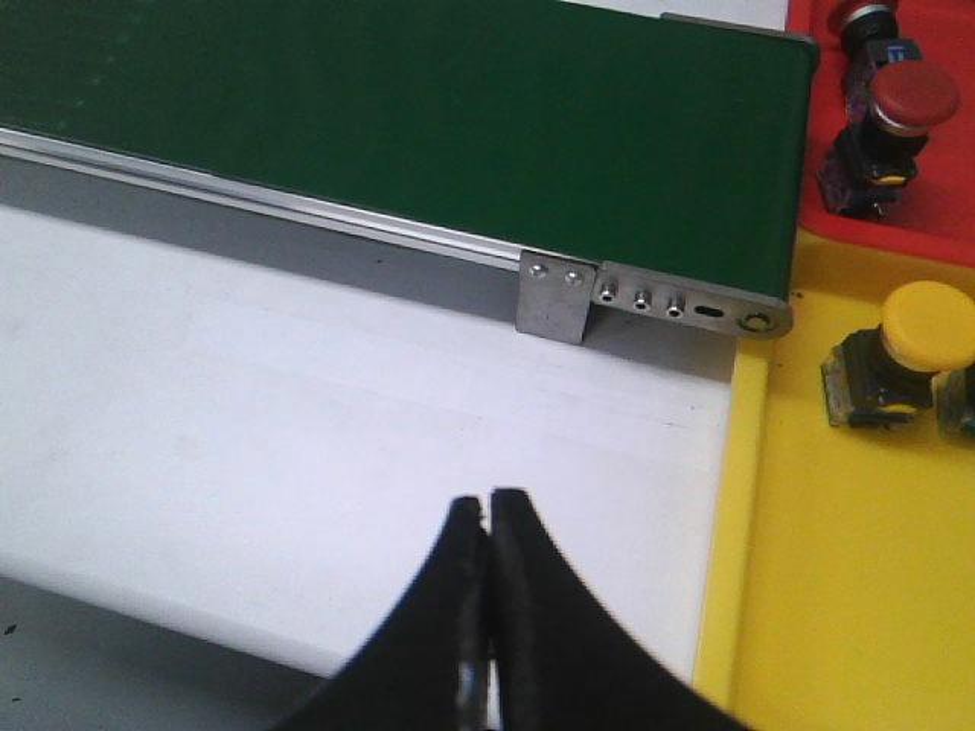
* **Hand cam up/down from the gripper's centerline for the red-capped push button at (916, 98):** up
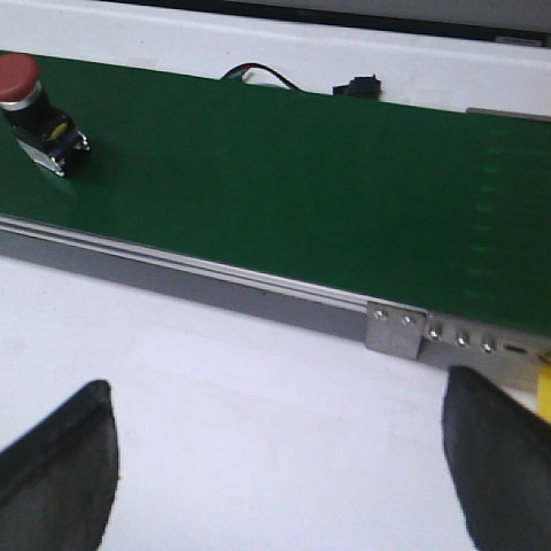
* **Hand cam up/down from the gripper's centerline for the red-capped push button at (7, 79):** up
